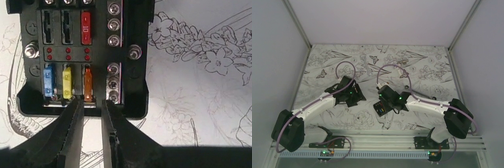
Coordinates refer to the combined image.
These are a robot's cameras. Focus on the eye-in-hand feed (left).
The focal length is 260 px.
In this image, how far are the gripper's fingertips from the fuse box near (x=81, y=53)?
38 mm
